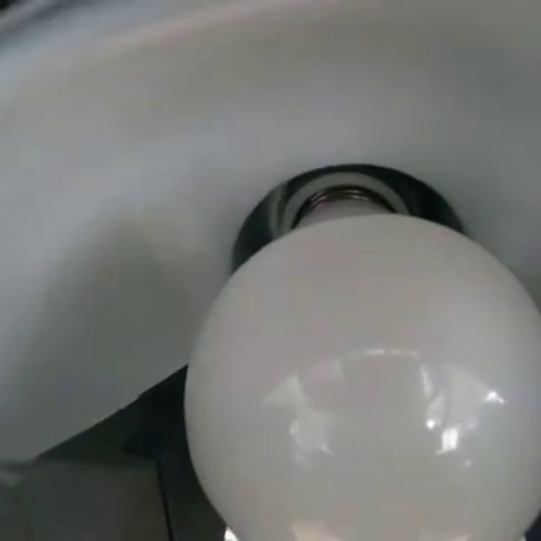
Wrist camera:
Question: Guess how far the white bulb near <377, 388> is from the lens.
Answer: 5.8 cm

